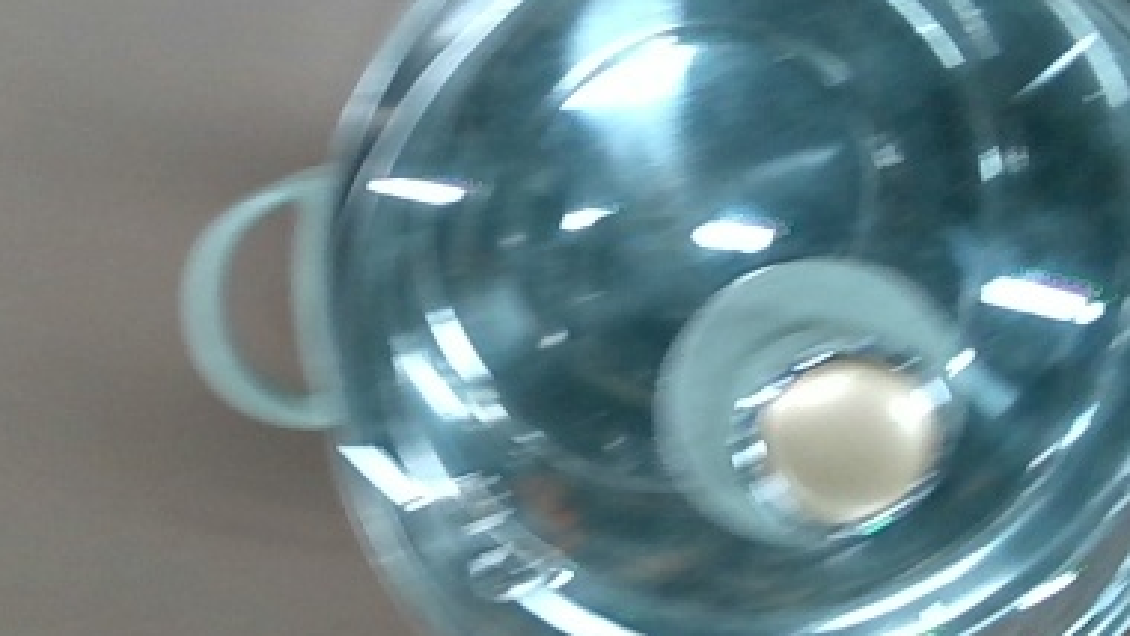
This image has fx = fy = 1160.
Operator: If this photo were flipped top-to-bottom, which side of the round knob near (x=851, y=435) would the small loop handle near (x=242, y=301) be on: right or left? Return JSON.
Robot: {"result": "left"}
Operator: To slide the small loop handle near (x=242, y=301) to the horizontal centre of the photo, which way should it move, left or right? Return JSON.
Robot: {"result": "right"}
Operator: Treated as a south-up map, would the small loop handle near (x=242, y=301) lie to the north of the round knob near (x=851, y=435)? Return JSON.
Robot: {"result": "no"}
